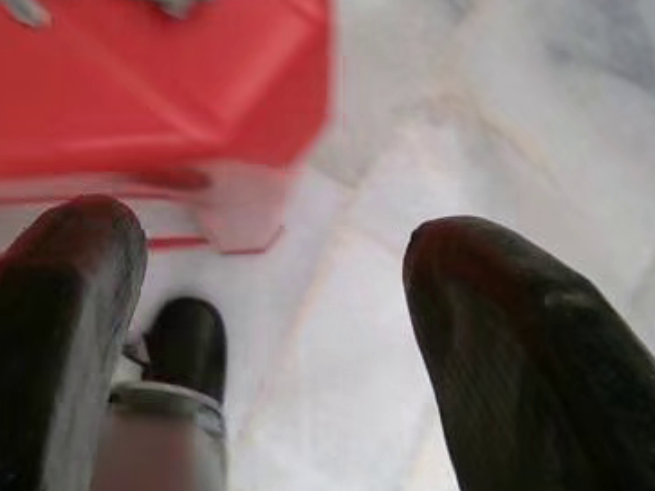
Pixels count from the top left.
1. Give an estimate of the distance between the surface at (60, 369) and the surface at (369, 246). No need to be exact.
The actual distance between the surface at (60, 369) and the surface at (369, 246) is close to 60cm.
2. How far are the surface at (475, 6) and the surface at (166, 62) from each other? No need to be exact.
The direct distance between the surface at (475, 6) and the surface at (166, 62) works out to 55cm.
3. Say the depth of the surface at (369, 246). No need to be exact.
Relative to the camera, the surface at (369, 246) sits at a depth of 66cm.
